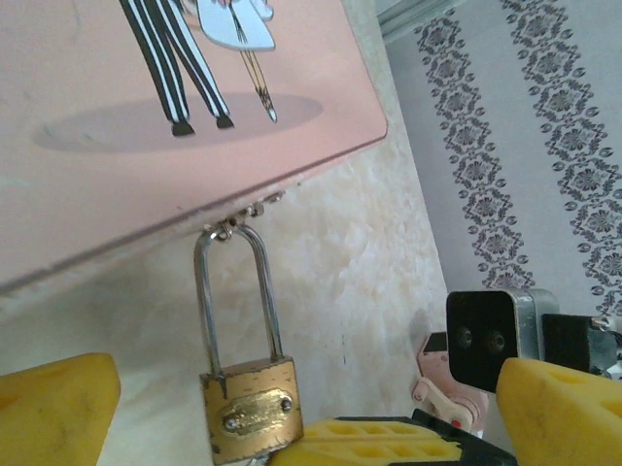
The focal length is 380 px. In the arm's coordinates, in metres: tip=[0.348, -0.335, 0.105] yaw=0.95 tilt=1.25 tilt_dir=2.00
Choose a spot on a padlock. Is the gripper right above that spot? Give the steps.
Padlock: at (254, 415)
Spot straight below the gripper: (104, 396)
Error right in the image ~ 0.018 m
Error up in the image ~ -0.007 m
Image right, in the arm's axes = (cos(yaw), sin(yaw)) = (cos(0.95), sin(0.95)) = (0.582, 0.813)
Image up, in the arm's axes = (-sin(yaw), cos(yaw)) = (-0.813, 0.582)
Move = error right * image right + error up * image up = 0.018 * (0.582, 0.813) + (-0.007) * (-0.813, 0.582) = (0.016, 0.011) m
Goal = tip + move = (0.348, -0.335) + (0.016, 0.011) = (0.364, -0.324) m
Length of the move = sqrt(0.016**2 + 0.011**2) = 0.019 m
Lined up (within 0.02 m)? 0.019 < 0.02, so yes
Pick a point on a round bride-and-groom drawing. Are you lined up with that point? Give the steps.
Round bride-and-groom drawing: at (231, 23)
Spot straight below the gripper: (104, 396)
Error right in the image ~ -0.040 m, ignoring height (the point only appears right of the landing spot because of the viewpoint)
Error up in the image ~ 0.091 m
Image right, in the arm's axes = (cos(yaw), sin(yaw)) = (cos(0.95), sin(0.95)) = (0.582, 0.813)
Image up, in the arm's axes = (-sin(yaw), cos(yaw)) = (-0.813, 0.582)
Move = error right * image right + error up * image up = -0.040 * (0.582, 0.813) + 0.091 * (-0.813, 0.582) = (-0.097, 0.020) m
Goal = tip + move = (0.348, -0.335) + (-0.097, 0.020) = (0.251, -0.315) m
Length of the move = sqrt((-0.097)**2 + 0.020**2) = 0.099 m
Lined up (within 0.02 m)? 0.099 >= 0.02, so no
